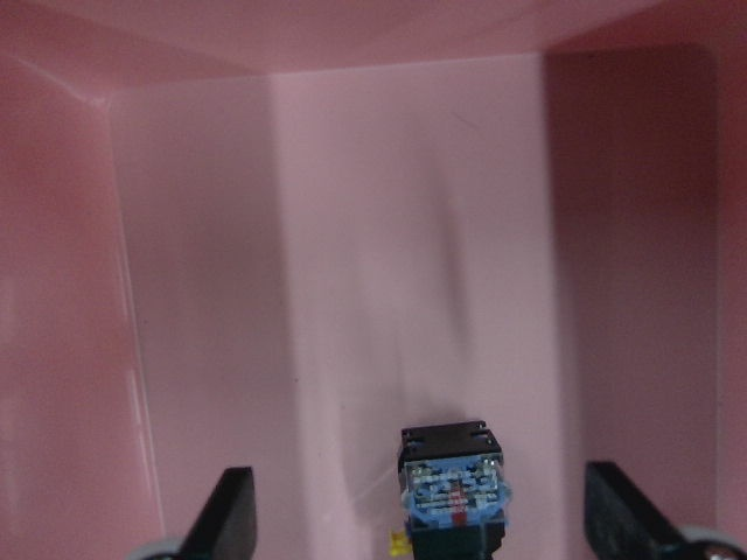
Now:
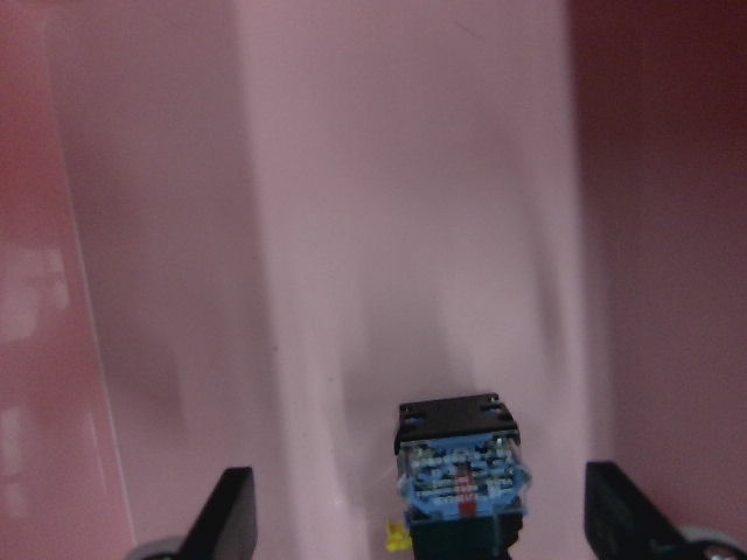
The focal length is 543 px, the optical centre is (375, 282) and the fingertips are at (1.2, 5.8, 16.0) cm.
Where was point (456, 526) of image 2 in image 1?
[450, 534]
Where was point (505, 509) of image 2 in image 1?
[491, 519]
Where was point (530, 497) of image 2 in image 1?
[511, 510]
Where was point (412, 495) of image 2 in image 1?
[413, 507]
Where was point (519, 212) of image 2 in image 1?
[503, 265]
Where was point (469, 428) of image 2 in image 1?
[461, 451]
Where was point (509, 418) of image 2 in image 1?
[494, 442]
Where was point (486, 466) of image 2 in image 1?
[475, 482]
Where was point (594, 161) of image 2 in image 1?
[567, 220]
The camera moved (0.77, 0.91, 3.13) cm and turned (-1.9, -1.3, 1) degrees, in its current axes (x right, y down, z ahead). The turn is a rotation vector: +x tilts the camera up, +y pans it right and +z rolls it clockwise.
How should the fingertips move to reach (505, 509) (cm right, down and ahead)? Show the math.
In image 1: (491, 519)
Lens distortion: small
Corrected for the turn = (491, 519) rotated by (1.9, 1.3, -1) degrees = (506, 497)
Shift in y = 497 − 509 = -12 px
Pixels from centre = 497 − 282 = 215 px
Depth = (focal length × move down − pixels from centre × move ahead) ÷ shift = (543 × 0.91 − 215 × 3.13) ÷ (-12) = (494.13 − 672.95) ÷ (-12) = -178.82 ÷ (-12) = 14.9 cm
Right of the camera = (x − centre x) × depth ÷ focal length = (505 − 375) × 14.9 ÷ 543 = 3.6 cm
Down from the camera = (y − centre y) × depth ÷ focal length = (509 − 282) × 14.9 ÷ 543 = 6.2 cm
From the fingertips = (right, down, depth) − fingertips = (3.6, 6.2, 14.9) − (1.2, 5.8, 16.0) = (2.4, 0.4, -1.1) cm
If I closed now, would that point be between the fingertips? maybe
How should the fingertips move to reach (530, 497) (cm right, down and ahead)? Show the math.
In image 1: (511, 510)
Lens distortion: small
Corrected for the turn = (511, 510) rotated by (1.9, 1.3, -1) degrees = (526, 488)
Shift in y = 488 − 497 = -9 px, too small to triangulate
Depth by eye ≈ 17.8 cm
Right of the camera = (x − centre x) × depth ÷ focal length = (530 − 375) × 17.8 ÷ 543 = 5.1 cm
Down from the camera = (y − centre y) × depth ÷ focal length = (497 − 282) × 17.8 ÷ 543 = 7.0 cm
From the fingertips = (right, down, depth) − fingertips = (5.1, 7.0, 17.8) − (1.2, 5.8, 16.0) = (3.9, 1.2, 1.8) cm
If I closed now, would that point be between the fingertips? no
